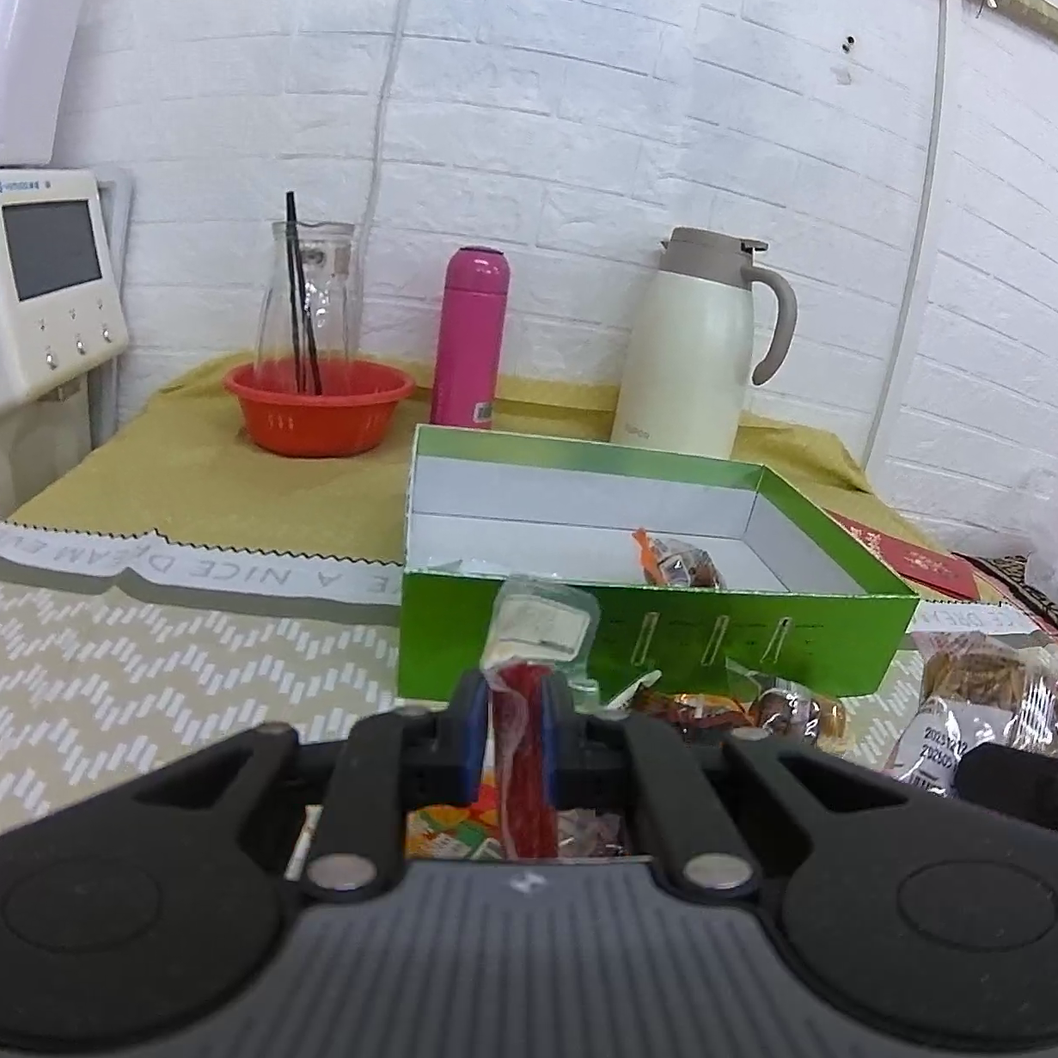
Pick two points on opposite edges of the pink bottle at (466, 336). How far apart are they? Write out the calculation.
Actual size ≈ 6.1 cm
Edge pixels: (438, 333), (502, 340)
Size in the image = √((502 − 438)² + (340 − 333)²) = 64 px
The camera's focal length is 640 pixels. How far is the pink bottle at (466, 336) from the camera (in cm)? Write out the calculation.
Depth = focal length × actual size / size in the image = 640 × 6.1 / 64 = 61.0 cm
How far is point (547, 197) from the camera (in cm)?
61.1
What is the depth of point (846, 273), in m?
0.673
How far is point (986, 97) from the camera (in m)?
0.561
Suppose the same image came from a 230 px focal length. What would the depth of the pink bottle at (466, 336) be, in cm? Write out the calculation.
Depth = focal length × actual size / size in the image = 230 × 6.1 / 64 = 21.9 cm
